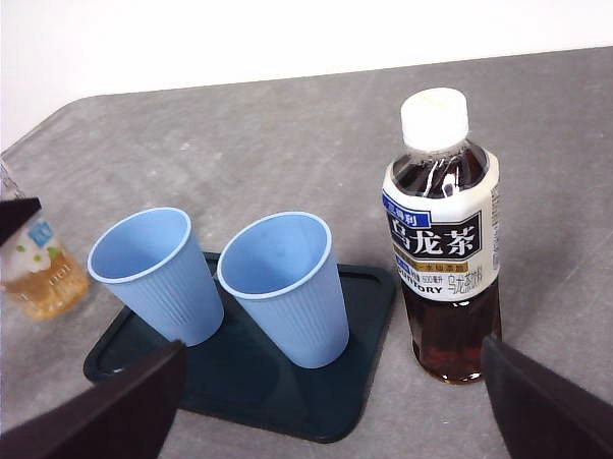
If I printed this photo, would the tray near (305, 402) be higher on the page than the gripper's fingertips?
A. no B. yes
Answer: A
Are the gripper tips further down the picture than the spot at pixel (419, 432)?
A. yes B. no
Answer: B
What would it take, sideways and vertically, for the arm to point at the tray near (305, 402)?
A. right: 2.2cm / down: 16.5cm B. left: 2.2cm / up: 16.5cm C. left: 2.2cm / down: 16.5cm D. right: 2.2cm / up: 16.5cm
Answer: C
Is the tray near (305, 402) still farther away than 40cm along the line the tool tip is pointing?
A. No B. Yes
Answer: A
